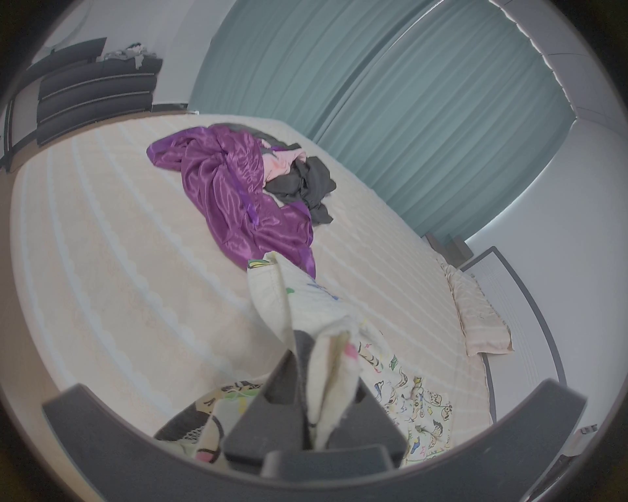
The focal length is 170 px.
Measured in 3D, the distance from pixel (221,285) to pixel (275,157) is 1.2 ft.
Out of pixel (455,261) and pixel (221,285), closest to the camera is pixel (221,285).
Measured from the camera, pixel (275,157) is 1.3 ft away.
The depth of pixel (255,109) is 4.0 ft.
